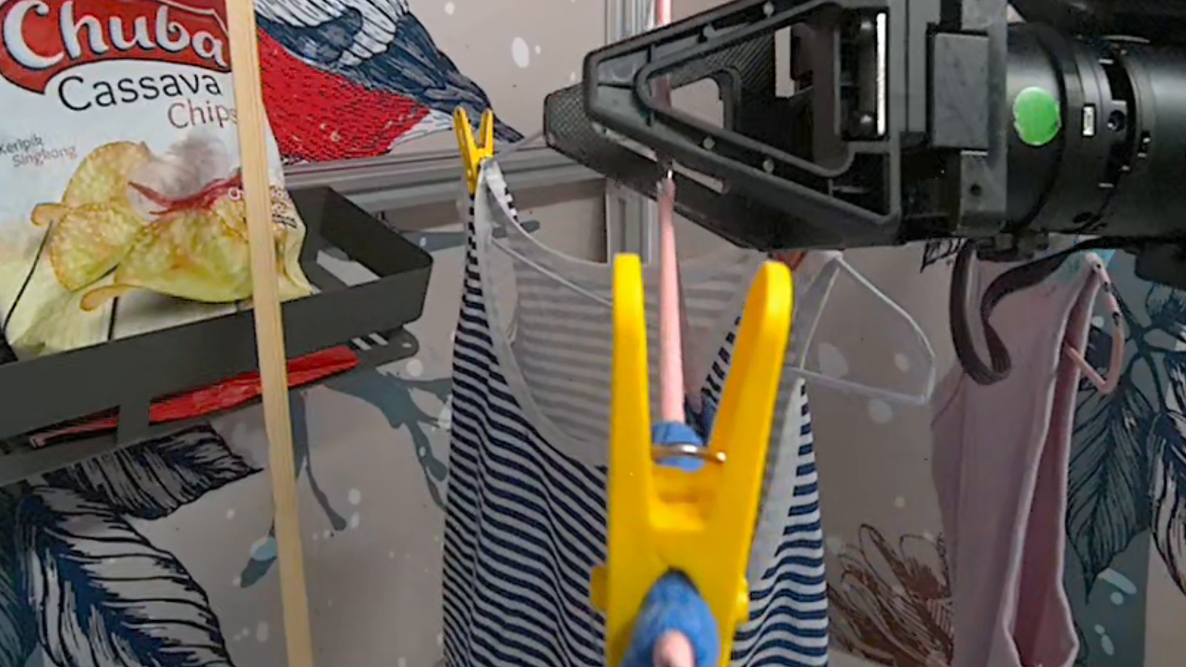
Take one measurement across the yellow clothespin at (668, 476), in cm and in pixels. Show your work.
True size ≈ 1.6 cm
Opposite edges: (611, 472), (762, 483)
Size in the image = √((762 - 611)² + (483 - 472)²) = 151 px
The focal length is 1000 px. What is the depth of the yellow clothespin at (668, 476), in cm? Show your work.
Distance from the camera = focal length · true size / size in the image = 1000 · 1.6 / 151 = 10.6 cm
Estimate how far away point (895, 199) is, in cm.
23.8
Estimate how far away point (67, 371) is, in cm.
44.5
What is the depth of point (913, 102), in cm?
23.8
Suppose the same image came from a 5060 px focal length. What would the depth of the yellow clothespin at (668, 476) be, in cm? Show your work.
Distance from the camera = focal length · true size / size in the image = 5060 · 1.6 / 151 = 53.6 cm
